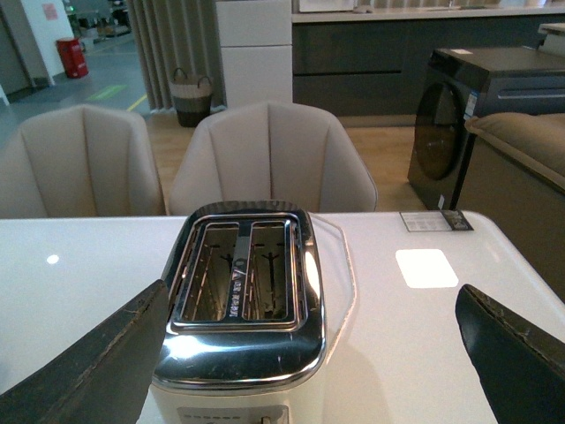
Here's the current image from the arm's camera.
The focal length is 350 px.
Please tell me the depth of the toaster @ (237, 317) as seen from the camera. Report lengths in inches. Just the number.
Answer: 11.6
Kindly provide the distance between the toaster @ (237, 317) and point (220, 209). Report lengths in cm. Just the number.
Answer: 16.9
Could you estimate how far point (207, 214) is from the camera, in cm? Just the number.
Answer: 42.6
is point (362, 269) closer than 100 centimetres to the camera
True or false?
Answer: True.
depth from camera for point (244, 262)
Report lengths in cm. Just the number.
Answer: 35.4
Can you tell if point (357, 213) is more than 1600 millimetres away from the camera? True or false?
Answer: False.
